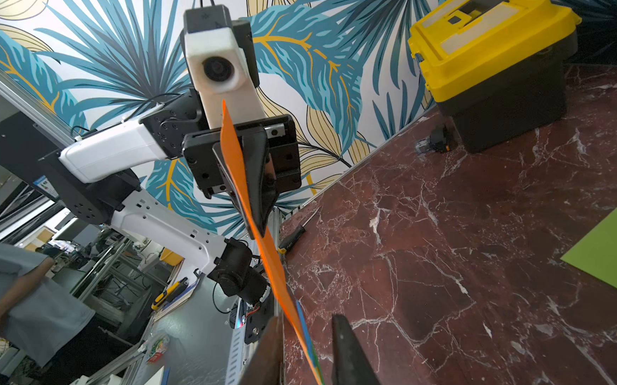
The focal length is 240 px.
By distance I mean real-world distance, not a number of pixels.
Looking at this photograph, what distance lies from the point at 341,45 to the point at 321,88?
112 millimetres

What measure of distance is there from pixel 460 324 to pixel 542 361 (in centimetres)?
7.4

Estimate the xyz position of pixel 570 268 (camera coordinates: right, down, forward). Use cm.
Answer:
(29.2, 7.8, 26.8)

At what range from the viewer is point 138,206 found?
0.420 metres

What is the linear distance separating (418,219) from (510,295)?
172mm

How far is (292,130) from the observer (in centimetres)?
22.5

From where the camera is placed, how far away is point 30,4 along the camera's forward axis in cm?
51.5

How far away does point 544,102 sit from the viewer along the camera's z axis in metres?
0.375

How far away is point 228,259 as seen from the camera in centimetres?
47.4

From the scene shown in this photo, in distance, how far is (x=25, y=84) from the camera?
581 millimetres

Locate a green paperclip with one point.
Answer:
(315, 359)

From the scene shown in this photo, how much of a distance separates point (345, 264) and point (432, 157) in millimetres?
287

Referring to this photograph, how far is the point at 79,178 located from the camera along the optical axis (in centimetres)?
35.8

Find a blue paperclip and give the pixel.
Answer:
(302, 320)

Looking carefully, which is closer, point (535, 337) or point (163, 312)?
point (535, 337)

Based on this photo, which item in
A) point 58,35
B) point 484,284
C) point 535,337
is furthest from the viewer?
point 58,35

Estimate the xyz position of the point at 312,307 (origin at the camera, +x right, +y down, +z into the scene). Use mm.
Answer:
(7, 204, 455)

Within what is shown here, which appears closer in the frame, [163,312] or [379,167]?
[379,167]

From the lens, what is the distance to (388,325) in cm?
34.7
